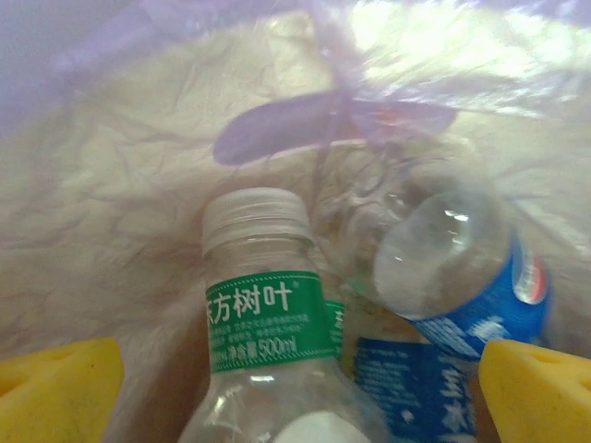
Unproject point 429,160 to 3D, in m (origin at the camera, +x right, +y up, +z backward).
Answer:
(0.051, 0.023, -0.137)

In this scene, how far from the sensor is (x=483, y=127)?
0.419ft

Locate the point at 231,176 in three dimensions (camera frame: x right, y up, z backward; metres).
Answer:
(-0.022, 0.015, -0.124)

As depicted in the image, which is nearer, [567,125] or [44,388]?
[44,388]

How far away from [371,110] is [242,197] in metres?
0.052

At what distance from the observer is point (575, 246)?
149 millimetres

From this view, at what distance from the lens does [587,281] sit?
0.155 meters

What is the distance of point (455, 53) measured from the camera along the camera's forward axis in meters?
0.106

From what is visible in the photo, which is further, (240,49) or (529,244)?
(529,244)

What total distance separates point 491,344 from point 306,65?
0.284ft

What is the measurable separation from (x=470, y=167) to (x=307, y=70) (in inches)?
3.02

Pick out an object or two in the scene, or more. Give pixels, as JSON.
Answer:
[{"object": "clear liner bag", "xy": [111, 212]}]

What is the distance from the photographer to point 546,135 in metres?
0.124

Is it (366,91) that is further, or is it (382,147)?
(382,147)

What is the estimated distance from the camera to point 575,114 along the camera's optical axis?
0.379ft

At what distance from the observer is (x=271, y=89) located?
3.98 inches

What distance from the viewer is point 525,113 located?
120 millimetres

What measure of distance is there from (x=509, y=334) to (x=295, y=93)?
0.108m
